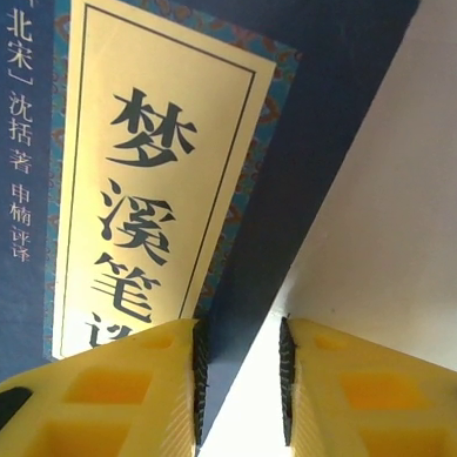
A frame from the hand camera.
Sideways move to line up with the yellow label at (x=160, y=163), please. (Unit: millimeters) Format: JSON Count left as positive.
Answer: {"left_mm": 15}
